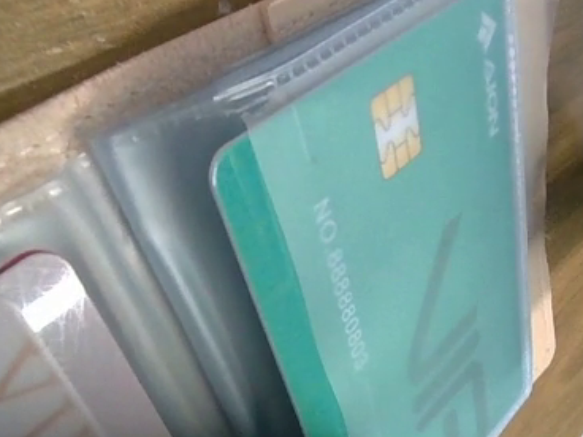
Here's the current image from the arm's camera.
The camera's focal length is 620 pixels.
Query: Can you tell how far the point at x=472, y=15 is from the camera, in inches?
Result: 3.4 in
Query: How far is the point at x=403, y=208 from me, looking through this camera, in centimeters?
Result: 8.4 cm
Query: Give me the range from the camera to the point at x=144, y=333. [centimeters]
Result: 6.9 cm
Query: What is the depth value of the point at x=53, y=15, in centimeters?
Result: 6.4 cm
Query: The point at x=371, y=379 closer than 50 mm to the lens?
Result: no
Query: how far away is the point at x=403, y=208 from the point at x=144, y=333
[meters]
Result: 0.038 m
